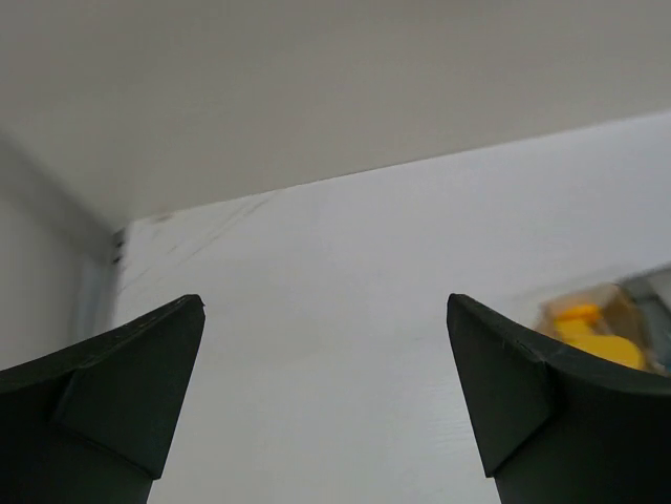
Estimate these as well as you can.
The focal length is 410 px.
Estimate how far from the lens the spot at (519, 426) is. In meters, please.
0.091 m.

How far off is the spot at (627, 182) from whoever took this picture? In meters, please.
0.544 m.

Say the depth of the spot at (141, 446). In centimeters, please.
10.4 cm.

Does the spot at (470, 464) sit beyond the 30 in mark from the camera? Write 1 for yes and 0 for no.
0

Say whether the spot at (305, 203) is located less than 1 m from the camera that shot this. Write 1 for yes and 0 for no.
1

